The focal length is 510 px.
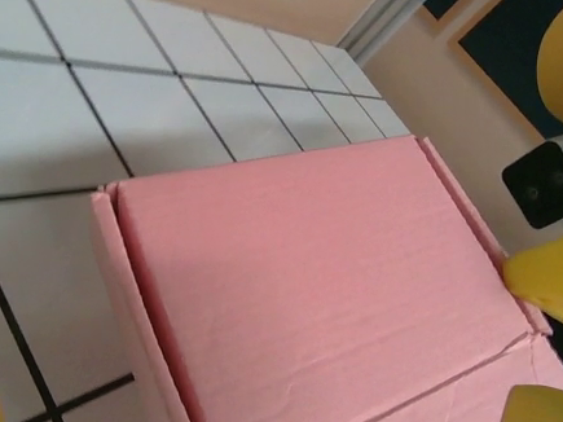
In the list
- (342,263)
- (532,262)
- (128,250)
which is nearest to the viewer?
(128,250)

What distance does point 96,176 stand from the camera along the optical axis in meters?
0.277

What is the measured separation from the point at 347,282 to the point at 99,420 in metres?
0.113

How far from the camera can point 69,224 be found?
0.802 ft

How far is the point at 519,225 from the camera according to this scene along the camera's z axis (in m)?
0.695

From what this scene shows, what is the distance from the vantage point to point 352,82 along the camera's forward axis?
676mm

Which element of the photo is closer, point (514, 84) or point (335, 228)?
point (335, 228)

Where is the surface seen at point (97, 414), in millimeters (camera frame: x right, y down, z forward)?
(-73, 82, 197)

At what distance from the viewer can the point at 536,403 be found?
3.41 inches

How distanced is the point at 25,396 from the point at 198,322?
84mm

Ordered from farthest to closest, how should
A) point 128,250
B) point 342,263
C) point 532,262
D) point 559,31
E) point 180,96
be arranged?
point 559,31
point 180,96
point 532,262
point 342,263
point 128,250

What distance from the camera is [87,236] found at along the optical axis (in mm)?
248

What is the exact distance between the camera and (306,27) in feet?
2.247

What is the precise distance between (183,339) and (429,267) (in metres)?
0.103

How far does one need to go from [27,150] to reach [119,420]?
0.472ft

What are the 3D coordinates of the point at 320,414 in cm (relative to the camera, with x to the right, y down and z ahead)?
(1.2, 6.2, 15.6)

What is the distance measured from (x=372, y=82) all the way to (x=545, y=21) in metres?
0.236

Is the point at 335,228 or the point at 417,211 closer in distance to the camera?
the point at 335,228

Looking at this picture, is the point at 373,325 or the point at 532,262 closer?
the point at 373,325

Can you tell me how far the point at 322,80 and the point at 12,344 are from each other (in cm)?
48.6

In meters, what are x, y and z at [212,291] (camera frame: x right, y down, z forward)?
(-0.022, 0.026, 0.163)

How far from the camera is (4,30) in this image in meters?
0.300

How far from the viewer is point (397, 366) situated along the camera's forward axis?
0.575ft
